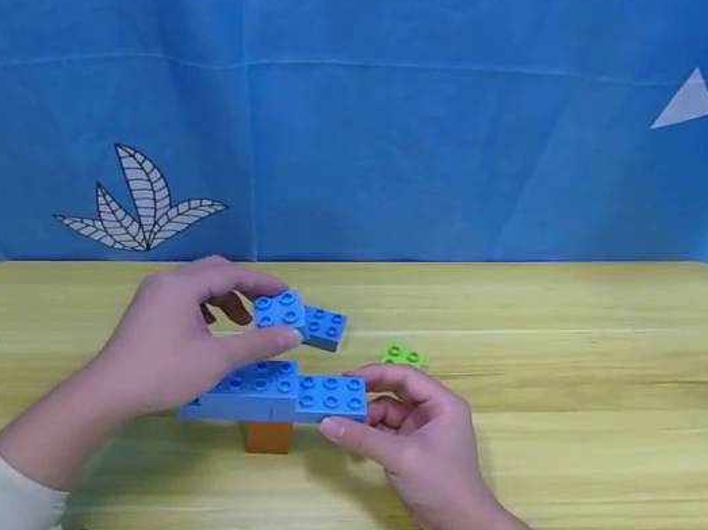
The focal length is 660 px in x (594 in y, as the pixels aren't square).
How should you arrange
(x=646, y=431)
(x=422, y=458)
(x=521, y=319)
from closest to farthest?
1. (x=422, y=458)
2. (x=646, y=431)
3. (x=521, y=319)

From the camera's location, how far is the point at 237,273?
1.326 feet

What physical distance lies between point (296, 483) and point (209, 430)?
0.081m

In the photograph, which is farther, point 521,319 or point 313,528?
point 521,319

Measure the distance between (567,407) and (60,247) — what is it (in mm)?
473

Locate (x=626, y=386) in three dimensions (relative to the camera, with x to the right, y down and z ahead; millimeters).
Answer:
(226, 114, 574)

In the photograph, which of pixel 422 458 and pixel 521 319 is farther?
pixel 521 319

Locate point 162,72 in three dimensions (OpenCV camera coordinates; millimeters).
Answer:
(-140, -155, 474)

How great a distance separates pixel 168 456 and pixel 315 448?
0.111 meters

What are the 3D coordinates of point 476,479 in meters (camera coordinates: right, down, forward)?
(0.079, 0.156, 0.434)

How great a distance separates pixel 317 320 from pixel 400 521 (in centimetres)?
18.8

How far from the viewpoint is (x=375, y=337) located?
0.579 metres

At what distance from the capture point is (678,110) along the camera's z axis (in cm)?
53.0

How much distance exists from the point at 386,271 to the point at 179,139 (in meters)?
0.261

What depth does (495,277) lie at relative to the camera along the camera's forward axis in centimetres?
67.2

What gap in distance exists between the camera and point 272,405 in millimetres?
431

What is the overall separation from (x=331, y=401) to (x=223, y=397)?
0.073m

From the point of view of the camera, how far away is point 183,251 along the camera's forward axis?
61.6 centimetres

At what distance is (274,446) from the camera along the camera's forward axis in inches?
19.33

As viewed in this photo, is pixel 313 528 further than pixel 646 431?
No

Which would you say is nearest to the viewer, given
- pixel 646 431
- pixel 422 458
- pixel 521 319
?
pixel 422 458

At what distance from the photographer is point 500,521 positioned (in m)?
0.410

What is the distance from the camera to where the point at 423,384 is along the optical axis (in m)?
0.458
